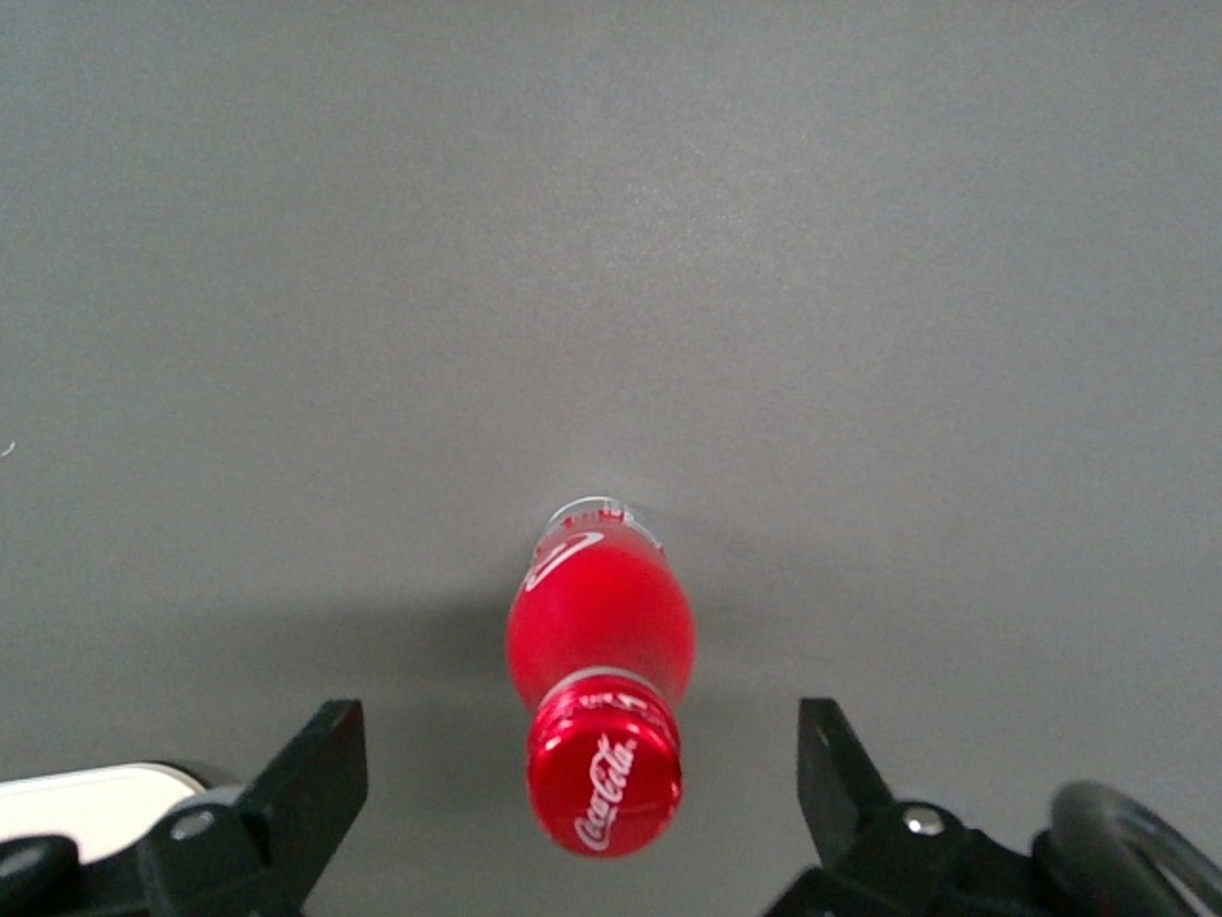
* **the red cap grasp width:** 0.9 inches
